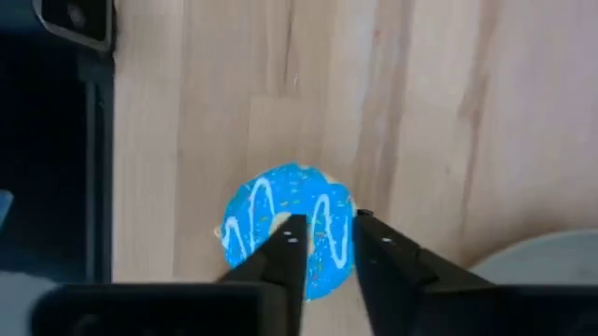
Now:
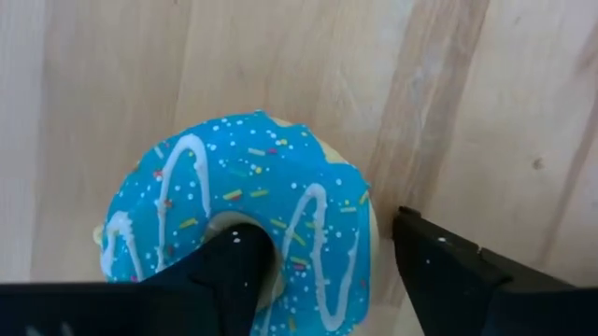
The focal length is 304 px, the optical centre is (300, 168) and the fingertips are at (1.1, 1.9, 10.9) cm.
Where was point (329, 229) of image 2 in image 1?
[332, 215]
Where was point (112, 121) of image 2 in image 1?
[215, 174]
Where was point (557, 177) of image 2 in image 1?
[460, 177]
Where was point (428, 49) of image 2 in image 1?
[376, 118]
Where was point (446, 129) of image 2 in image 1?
[392, 158]
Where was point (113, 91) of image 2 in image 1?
[215, 160]
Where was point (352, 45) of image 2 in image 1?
[336, 123]
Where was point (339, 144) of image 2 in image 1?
[334, 173]
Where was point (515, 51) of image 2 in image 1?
[423, 113]
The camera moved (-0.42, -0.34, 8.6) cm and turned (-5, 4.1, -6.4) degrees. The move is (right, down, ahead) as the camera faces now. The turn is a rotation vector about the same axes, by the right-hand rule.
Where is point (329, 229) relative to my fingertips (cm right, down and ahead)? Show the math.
Same point in image 1: (332, 215)
Lens distortion: small
With the camera's turn undone = (332, 215) rotated by (5, -4.1, 6.4) degrees = (306, 190)
Disparity in y = 190 - 229 = -39 px
Pixels from centre = 190 - 168 = 22 px
Depth = (focal length * move down - pixels from centre * move ahead) / disparity = (304 * (-0.34) - 22 * 8.6) / (-39) = (-103.36 - 189.2) / (-39) = -292.56 / (-39) = 7.5 cm
Right of the camera = (x - centre x) * depth / focal length = (329 - 300) * 7.5 / 304 = 0.7 cm
Down from the camera = (y - centre y) * depth / focal length = (229 - 168) * 7.5 / 304 = 1.5 cm
From the fingertips = (right, down, depth) - fingertips = (0.7, 1.5, 7.5) - (1.1, 1.9, 10.9) = (-0.4, -0.4, -3.4) cm
Between the fingers? maybe
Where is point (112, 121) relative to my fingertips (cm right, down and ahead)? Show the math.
Same point in image 1: (215, 174)
Lens distortion: small
With the camera's turn undone = (215, 174) rotated by (5, -4.1, 6.4) degrees = (192, 136)
Disparity in x = 192 - 112 = 80 px
Pixels from centre = 192 - 300 = -108 px
Depth = (focal length * move right - pixels from centre * move ahead) / disparity = (304 * (-0.42) - (-108) * 8.6) / 80 = (-127.68 - (-928.8)) / 80 = 801.12 / 80 = 10.0 cm
Right of the camera = (x - centre x) * depth / focal length = (112 - 300) * 10.0 / 304 = -6.2 cm
Down from the camera = (y - centre y) * depth / focal length = (121 - 168) * 10.0 / 304 = -1.5 cm
From the fingertips = (right, down, depth) - fingertips = (-6.2, -1.5, 10.0) - (1.1, 1.9, 10.9) = (-7.3, -3.4, -0.9) cm
Between the fingers? no
